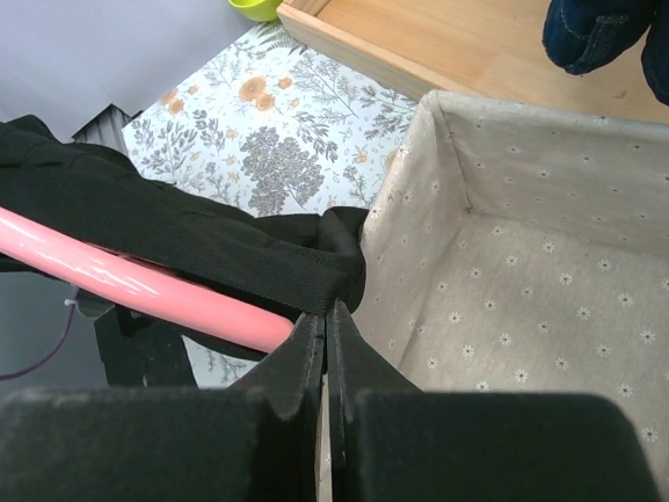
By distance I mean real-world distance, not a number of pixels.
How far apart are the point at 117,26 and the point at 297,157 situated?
0.371m

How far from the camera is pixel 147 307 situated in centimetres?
12.4

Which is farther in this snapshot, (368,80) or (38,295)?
(38,295)

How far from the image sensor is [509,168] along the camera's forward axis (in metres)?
0.346

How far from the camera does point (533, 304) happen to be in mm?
406

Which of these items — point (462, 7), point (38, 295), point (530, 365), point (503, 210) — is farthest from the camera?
point (38, 295)

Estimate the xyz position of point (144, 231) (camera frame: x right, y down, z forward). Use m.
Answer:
(-0.068, -0.007, 0.162)

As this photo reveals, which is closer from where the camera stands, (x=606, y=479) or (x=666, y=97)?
(x=606, y=479)

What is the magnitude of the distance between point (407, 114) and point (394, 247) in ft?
0.894

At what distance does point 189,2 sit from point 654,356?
75.3cm

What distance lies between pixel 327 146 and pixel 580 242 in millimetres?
309

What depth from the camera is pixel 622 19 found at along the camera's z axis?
22.9cm

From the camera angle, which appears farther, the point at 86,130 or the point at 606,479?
the point at 86,130

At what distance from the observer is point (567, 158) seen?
1.008 ft

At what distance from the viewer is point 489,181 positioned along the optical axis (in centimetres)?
37.4

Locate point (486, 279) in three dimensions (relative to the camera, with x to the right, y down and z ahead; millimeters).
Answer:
(143, 27, 430)

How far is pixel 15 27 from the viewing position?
62.8 centimetres

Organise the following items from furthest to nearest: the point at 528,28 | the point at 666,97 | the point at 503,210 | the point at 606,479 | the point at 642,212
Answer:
the point at 528,28 > the point at 503,210 > the point at 642,212 > the point at 666,97 > the point at 606,479

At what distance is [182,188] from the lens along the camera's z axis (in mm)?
648

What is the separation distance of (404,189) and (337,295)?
0.178m

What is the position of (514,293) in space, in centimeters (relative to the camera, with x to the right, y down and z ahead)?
(16.4, 3.9, 41.6)

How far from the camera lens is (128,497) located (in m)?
0.030

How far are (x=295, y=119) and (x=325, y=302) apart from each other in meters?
0.508
